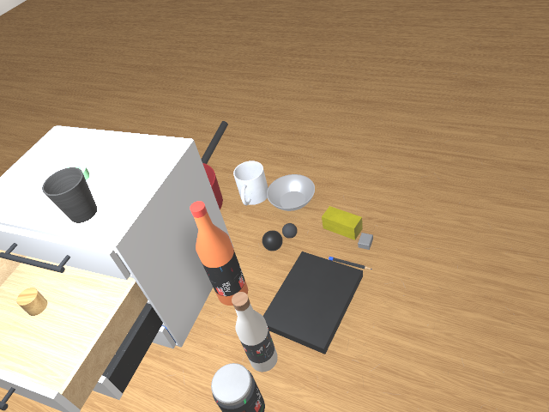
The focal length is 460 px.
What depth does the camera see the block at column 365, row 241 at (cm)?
113.3 centimeters
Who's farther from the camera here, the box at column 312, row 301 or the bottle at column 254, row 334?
The box
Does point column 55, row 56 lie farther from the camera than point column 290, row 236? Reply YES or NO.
YES
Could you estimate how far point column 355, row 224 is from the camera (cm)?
114.3 centimeters
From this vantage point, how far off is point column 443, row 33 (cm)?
181.3 centimeters
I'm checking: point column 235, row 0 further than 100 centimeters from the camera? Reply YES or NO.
YES
